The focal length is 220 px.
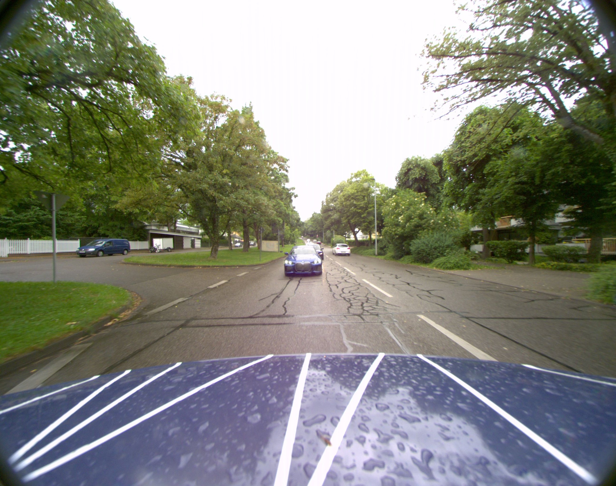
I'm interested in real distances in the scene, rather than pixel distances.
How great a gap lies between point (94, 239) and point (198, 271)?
2269 cm

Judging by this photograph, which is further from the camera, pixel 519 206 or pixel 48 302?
pixel 519 206

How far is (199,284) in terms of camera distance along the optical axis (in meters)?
9.27

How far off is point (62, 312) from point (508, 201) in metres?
18.8

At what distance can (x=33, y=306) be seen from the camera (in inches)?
212

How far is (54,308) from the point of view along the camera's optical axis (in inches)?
209

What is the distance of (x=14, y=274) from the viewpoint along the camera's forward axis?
9.91 m

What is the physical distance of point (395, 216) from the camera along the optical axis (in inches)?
681

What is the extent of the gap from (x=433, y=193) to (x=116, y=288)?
25778 millimetres

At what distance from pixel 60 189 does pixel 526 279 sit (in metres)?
18.7

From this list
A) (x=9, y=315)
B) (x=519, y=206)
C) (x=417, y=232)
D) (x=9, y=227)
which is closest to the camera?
(x=9, y=315)

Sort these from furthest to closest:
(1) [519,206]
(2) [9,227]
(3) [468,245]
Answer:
1. (3) [468,245]
2. (2) [9,227]
3. (1) [519,206]

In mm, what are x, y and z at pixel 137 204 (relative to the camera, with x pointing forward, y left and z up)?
(16738, 13300, 3156)

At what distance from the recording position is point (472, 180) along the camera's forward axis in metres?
16.5

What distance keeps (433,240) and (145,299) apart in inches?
600

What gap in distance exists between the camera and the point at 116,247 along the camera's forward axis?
74.7ft

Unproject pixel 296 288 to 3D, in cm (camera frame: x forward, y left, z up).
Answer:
(800, 47, -160)

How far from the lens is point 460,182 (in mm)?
16722

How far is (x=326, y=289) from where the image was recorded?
7.87 m

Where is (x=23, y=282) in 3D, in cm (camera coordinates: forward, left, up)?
(856, 1131, -146)

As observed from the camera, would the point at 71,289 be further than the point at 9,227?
No

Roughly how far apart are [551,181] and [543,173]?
3.24ft
